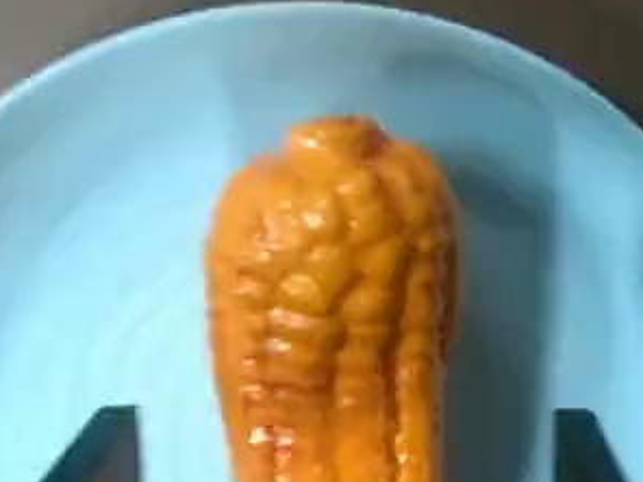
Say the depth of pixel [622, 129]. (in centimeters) About 15.5 cm from the camera.
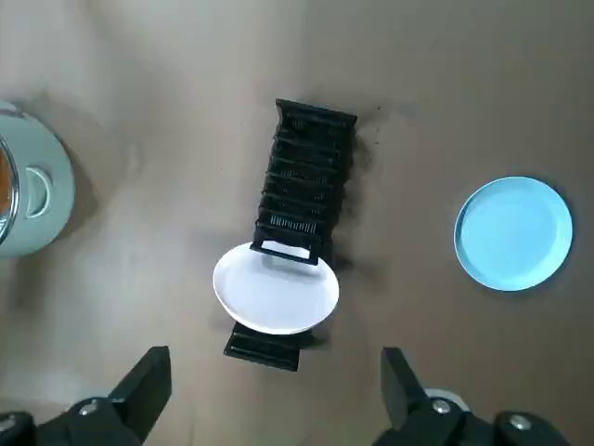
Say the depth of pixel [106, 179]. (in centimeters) About 62.2 cm from the camera.
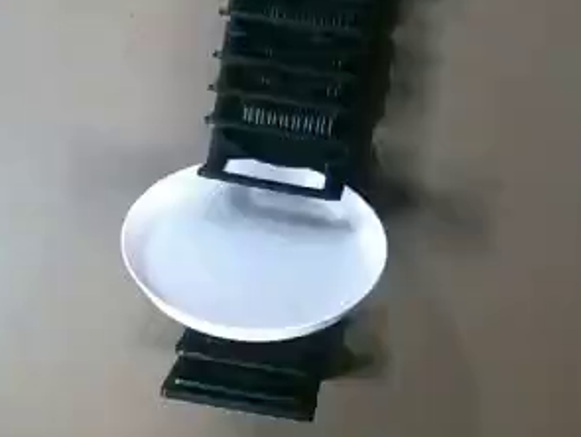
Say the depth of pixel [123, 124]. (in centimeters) About 63.7 cm from the camera.
